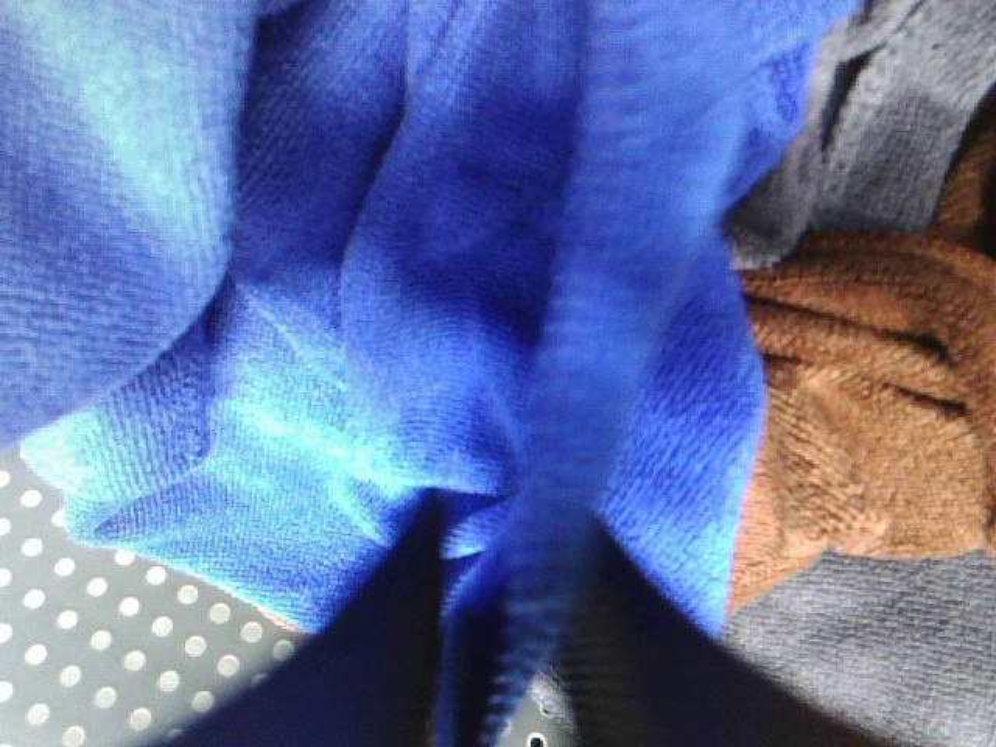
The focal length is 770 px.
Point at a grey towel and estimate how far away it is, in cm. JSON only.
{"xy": [903, 140], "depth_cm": 12.5}
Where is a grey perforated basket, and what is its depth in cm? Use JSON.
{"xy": [78, 655], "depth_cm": 19.2}
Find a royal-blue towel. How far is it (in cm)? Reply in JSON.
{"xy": [406, 280], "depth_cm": 12.8}
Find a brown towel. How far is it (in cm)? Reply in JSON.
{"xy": [872, 405], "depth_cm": 13.6}
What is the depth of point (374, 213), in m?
0.121
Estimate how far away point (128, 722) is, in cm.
18.6
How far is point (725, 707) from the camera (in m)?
0.064
